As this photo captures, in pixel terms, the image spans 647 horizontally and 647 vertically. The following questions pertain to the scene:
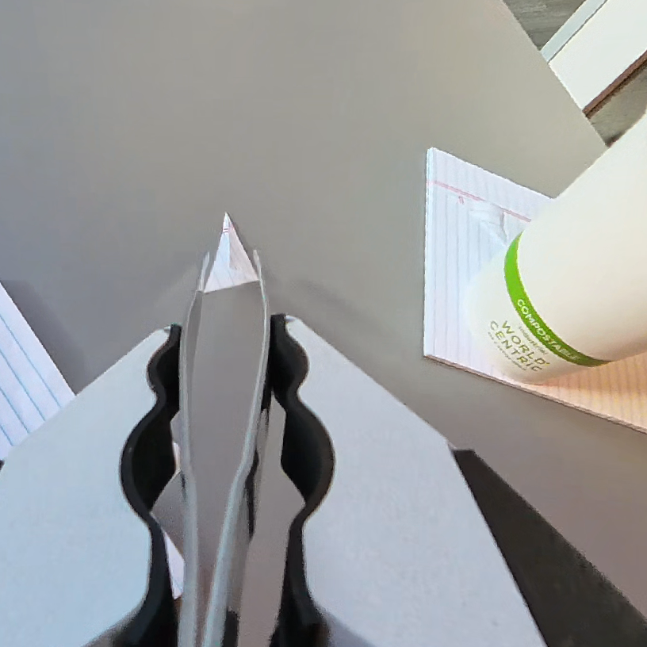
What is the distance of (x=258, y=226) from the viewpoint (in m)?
0.284

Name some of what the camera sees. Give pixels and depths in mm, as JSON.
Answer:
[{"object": "paper scrap", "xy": [230, 260], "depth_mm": 270}]

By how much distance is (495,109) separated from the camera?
412 mm

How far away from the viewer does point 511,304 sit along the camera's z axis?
286mm

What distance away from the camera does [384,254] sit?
0.313m

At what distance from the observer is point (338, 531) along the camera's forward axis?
81 mm
